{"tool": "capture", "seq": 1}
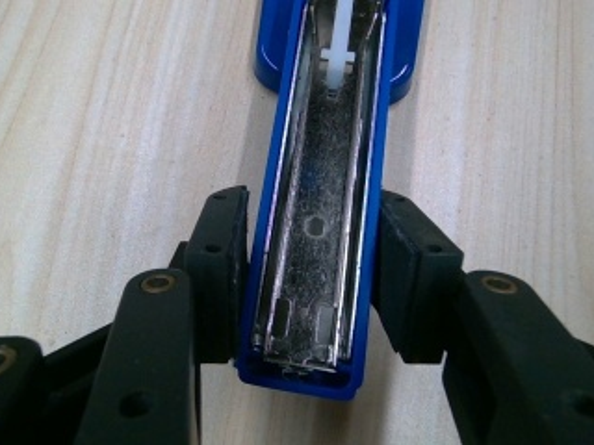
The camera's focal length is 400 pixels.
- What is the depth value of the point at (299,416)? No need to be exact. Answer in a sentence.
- Relative to the camera, the point at (299,416) sits at a depth of 11 cm.
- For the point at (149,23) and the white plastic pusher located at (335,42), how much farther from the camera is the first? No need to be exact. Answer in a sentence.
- Behind the white plastic pusher located at (335,42), at a greater camera distance, sits the point at (149,23), by 4 cm.
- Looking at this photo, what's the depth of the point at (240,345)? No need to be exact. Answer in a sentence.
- The camera sees the point at (240,345) at a depth of 8 cm.
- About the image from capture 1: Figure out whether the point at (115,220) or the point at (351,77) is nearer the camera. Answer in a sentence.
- The point at (351,77) and the point at (115,220) differ in depth, and the closer of them is the point at (351,77).
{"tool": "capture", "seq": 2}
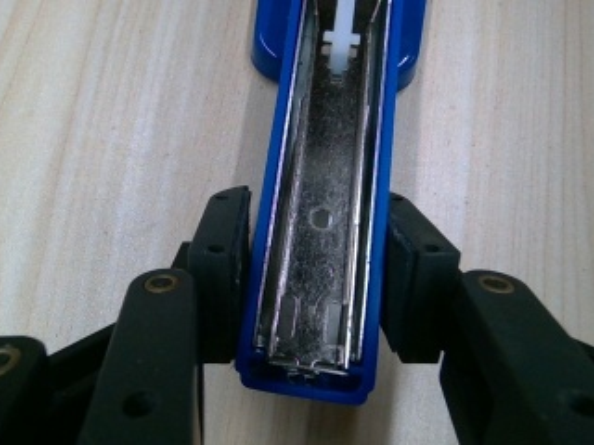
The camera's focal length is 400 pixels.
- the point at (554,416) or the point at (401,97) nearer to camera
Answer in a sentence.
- Between the point at (554,416) and the point at (401,97), the one more in the foreground is the point at (554,416).
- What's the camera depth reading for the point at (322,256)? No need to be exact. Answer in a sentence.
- The point at (322,256) appears at a camera distance of 8 cm.
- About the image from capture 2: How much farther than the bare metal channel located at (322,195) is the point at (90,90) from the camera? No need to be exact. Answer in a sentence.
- With the bare metal channel located at (322,195) set to zero depth, the point at (90,90) sits at 3 cm.
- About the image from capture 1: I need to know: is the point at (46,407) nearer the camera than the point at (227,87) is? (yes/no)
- Yes
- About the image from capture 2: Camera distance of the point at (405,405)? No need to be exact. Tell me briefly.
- The depth at the point at (405,405) is 10 cm.
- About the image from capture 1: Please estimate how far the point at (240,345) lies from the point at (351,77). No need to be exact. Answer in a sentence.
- The vector from the point at (240,345) to the point at (351,77) has a length of 6 cm.
